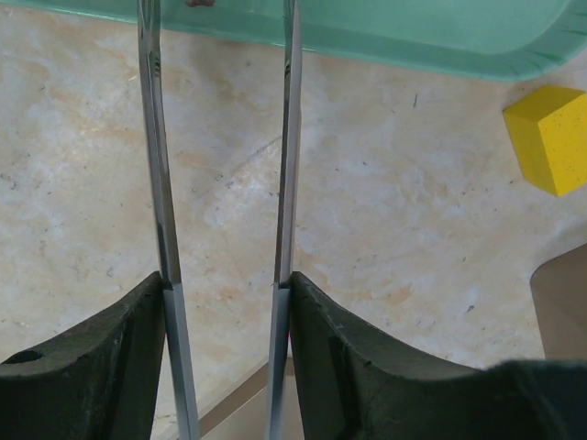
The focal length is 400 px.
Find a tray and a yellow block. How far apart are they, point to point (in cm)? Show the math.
Tray: pixel (502, 40), depth ≈ 18.9 cm
Yellow block: pixel (550, 123), depth ≈ 18.9 cm
Offset across the image ≈ 4.6 cm
Depth offset = 18.9 − 18.9 = 0.0 cm
Straight-line distance = √(offset across the image² + depth offset²) = √(4.6² + 0.0²) = 4.6 cm
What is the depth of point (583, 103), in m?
0.186
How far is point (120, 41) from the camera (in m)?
0.177
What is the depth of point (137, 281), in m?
0.237
